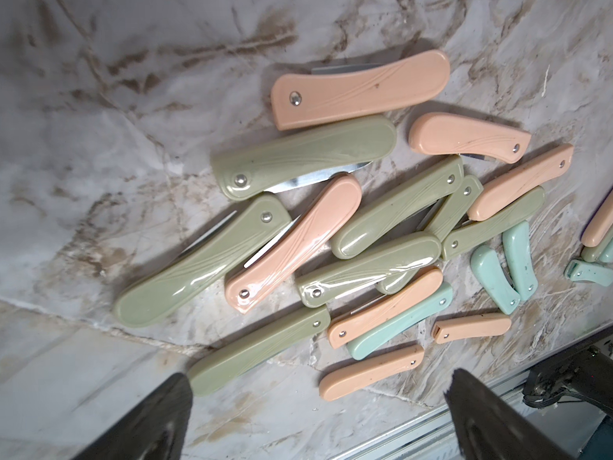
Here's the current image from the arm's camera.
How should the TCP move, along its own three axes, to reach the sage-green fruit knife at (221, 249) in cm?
left: 5.0 / up: 2.1 / forward: 5.5
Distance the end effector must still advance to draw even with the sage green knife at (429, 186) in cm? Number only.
9.9
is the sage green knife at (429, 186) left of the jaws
nope
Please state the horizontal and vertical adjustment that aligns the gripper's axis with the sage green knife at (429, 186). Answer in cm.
right: 7.0 / up: 3.9
